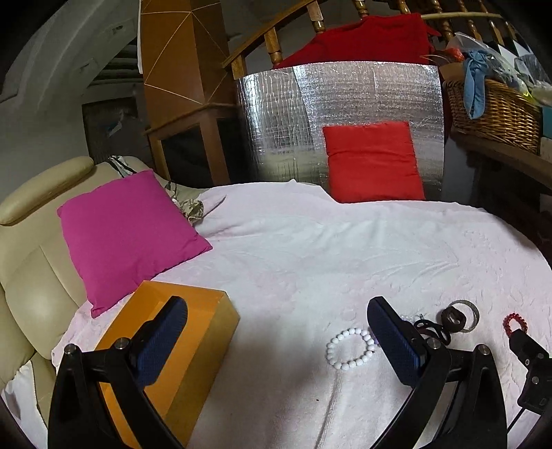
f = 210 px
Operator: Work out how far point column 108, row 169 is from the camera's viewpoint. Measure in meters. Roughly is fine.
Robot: 0.70 meters
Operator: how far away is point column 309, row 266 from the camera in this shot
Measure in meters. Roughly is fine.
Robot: 0.41 meters
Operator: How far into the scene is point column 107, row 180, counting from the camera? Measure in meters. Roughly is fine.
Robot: 0.67 meters
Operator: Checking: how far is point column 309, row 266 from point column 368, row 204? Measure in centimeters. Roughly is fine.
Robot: 36 centimeters
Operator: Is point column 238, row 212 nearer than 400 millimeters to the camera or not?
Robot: no
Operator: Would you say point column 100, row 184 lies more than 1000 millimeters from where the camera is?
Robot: no
